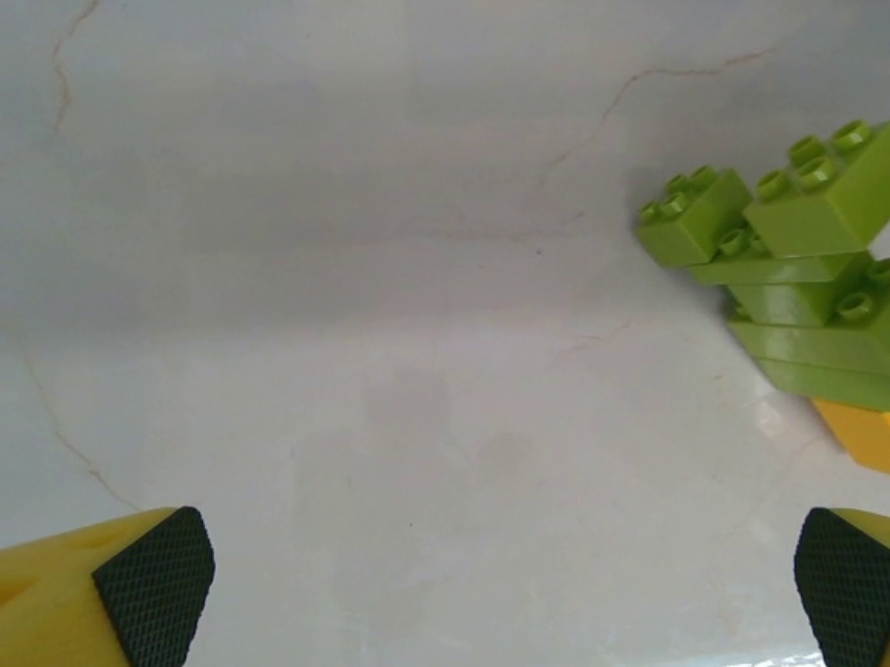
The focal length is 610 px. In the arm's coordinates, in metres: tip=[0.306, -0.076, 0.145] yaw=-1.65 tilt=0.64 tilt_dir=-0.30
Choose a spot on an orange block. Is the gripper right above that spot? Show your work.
Orange block: at (881, 444)
Spot straight below the gripper: (445, 472)
Error right in the picture ≈ 0.153 m
Error up in the picture ≈ 0.008 m
Picture right, in the arm's axes = (cos(yaw), sin(yaw)) = (cos(-1.65), sin(-1.65)) = (-0.079, -0.997)
Picture up, in the arm's axes = (-sin(yaw), cos(yaw)) = (0.997, -0.079)
Move = error right × picture right + error up × picture up = 0.153 × (-0.079, -0.997) + 0.008 × (0.997, -0.079) = (-0.004, -0.153) m
Goal = tip + move = (0.306, -0.076) + (-0.004, -0.153) = (0.302, -0.229) m
Distance to move = √((-0.004)² + (-0.153)²) = 0.153 m
Lined up (within 0.02 m)? 0.153 ≥ 0.02, so no
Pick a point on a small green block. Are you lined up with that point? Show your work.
Small green block: at (843, 187)
Spot straight below the gripper: (445, 472)
Error right in the picture ≈ 0.094 m
Error up in the picture ≈ 0.076 m
Picture right, in the arm's axes = (cos(yaw), sin(yaw)) = (cos(-1.65), sin(-1.65)) = (-0.079, -0.997)
Picture up, in the arm's axes = (-sin(yaw), cos(yaw)) = (0.997, -0.079)
Move = error right × picture right + error up × picture up = 0.094 × (-0.079, -0.997) + 0.076 × (0.997, -0.079) = (0.068, -0.100) m
Goal = tip + move = (0.306, -0.076) + (0.068, -0.100) = (0.374, -0.176) m
Distance to move = √(0.068² + (-0.100)²) = 0.121 m
Lined up (within 0.02 m)? 0.121 ≥ 0.02, so no
